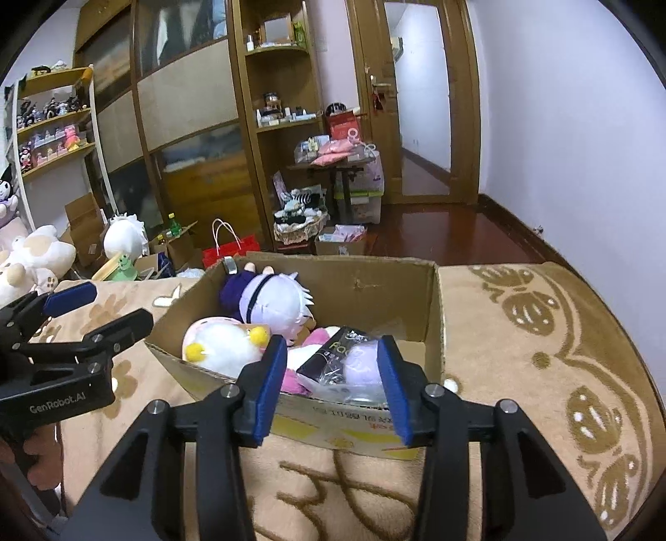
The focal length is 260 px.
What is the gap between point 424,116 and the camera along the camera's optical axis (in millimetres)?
1530

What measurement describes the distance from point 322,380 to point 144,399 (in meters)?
0.268

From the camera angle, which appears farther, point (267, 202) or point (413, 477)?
point (267, 202)

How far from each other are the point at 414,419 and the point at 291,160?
5.023ft

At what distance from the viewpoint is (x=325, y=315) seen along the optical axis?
0.960ft

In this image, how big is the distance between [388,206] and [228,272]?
1.830 meters

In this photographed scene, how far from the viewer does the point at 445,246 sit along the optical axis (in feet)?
4.509

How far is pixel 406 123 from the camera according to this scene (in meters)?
1.590

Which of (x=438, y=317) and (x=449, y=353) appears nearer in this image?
(x=438, y=317)

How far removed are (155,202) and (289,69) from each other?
47.92 inches

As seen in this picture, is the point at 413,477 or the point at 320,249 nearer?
the point at 413,477

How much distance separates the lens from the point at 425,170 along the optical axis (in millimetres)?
1784

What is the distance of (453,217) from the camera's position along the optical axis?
171.2cm

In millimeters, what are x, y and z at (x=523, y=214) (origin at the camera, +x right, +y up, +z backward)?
(1231, 397, -1289)

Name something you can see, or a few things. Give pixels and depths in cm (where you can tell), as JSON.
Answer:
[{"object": "tissue pack", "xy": [337, 354], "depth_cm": 19.1}, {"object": "box", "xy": [433, 300]}]

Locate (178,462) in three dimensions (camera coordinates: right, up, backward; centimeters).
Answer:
(-4.5, -5.5, -5.0)

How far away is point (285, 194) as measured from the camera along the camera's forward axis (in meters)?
1.373

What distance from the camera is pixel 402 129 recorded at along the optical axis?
1618mm
